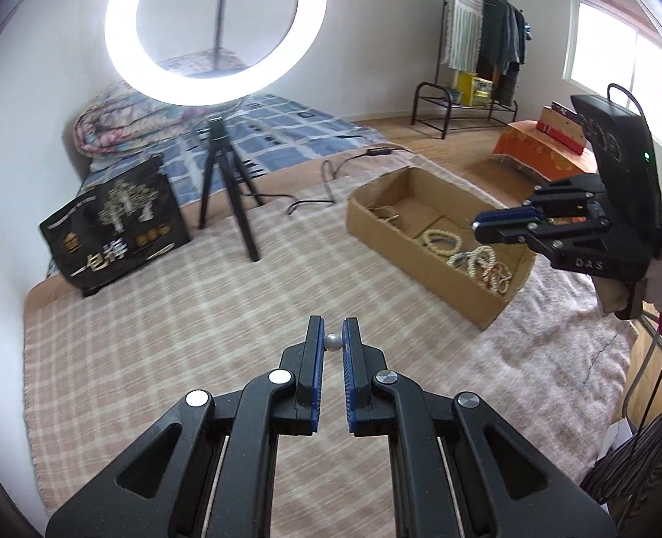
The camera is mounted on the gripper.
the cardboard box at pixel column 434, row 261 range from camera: 28.8 centimeters
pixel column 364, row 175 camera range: 52.2 centimeters
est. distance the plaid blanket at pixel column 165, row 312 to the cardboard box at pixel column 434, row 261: 33.6 centimeters
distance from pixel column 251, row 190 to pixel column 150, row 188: 16.7 centimeters
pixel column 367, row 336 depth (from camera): 28.4 centimeters
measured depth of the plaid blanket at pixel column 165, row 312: 29.3 centimeters
